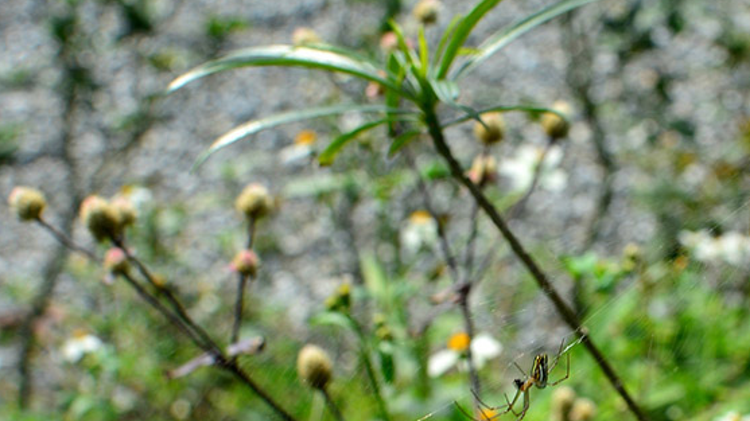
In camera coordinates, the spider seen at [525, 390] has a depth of 38.9 cm.
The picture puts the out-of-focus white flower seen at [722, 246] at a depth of 48.5 cm.
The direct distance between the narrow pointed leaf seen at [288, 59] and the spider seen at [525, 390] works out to 10.7 cm.
